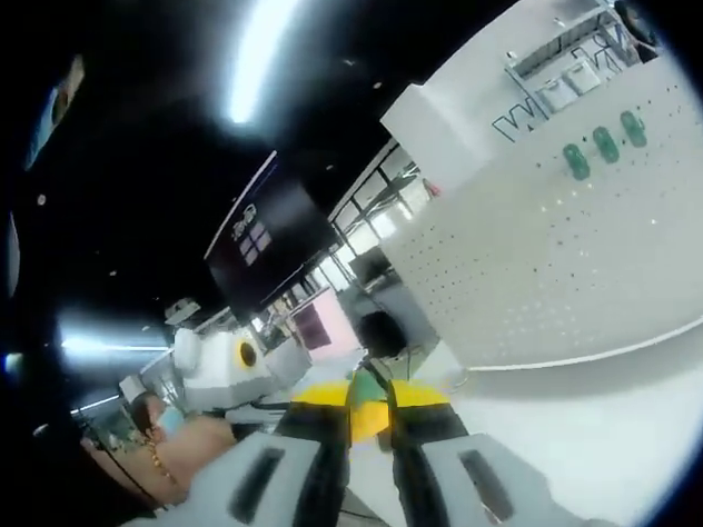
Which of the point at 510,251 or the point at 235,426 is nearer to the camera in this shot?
the point at 235,426

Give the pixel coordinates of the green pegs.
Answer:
(603, 145)

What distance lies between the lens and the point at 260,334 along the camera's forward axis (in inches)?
209.51

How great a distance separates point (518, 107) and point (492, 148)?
2.052 feet

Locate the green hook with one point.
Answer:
(365, 387)

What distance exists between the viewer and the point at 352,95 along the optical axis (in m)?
2.143

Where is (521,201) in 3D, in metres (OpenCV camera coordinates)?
(0.216, -0.082, 0.239)

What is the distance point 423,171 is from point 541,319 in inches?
108.82

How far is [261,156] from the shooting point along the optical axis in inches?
96.78

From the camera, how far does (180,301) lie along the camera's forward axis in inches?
173.86

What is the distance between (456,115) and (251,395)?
300.4 cm

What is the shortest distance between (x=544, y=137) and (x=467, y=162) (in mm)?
2486

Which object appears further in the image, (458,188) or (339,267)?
(339,267)

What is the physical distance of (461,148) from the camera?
218.4 cm

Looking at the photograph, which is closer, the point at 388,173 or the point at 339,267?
the point at 388,173

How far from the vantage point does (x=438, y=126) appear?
87.99 inches

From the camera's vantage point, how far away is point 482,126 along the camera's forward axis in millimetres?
2017

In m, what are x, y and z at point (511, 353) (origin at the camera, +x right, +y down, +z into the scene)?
(0.302, 0.171, 0.350)

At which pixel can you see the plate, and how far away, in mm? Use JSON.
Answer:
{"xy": [553, 252], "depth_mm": 228}

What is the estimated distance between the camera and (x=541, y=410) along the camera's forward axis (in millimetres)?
222
